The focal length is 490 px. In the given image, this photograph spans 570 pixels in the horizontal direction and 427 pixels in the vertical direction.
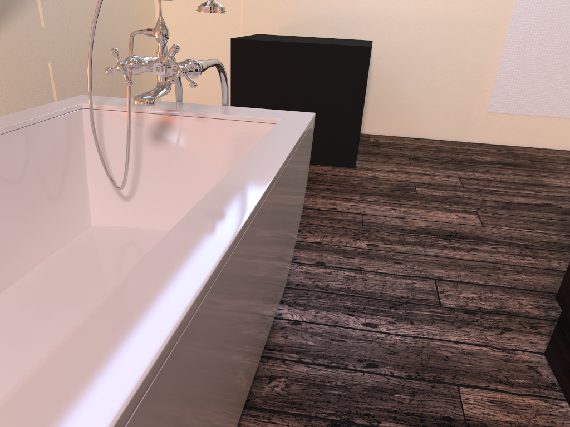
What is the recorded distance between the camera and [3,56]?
252 centimetres

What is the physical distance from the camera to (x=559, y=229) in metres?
2.51

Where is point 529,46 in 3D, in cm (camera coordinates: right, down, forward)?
(189, -145, 382)

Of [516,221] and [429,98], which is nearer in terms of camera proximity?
[516,221]

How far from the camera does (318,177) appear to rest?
10.3 feet

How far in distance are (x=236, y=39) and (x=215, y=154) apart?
187 cm

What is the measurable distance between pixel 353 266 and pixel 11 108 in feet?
6.55

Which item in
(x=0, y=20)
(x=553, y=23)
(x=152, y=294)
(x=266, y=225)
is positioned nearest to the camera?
(x=152, y=294)

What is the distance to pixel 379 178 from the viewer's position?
3161mm

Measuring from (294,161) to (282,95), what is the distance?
2.11 m

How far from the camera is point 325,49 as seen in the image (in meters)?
3.04

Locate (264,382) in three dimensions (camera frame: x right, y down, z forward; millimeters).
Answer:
(-57, 424, 1395)

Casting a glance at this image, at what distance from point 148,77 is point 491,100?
2.87 meters

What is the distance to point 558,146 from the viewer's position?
4105mm

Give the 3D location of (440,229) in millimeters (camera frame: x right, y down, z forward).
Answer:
(767, -19, 2439)

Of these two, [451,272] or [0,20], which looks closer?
[451,272]

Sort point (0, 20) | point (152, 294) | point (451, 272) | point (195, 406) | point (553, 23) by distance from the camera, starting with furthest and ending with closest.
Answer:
point (553, 23) > point (0, 20) > point (451, 272) > point (195, 406) > point (152, 294)

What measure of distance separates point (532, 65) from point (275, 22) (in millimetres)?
2082

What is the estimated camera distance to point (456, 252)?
87.1 inches

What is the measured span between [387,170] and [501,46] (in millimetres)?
1533

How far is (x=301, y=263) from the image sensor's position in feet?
6.70

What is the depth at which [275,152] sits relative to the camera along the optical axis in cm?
111

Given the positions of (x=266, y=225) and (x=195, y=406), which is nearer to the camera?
(x=195, y=406)
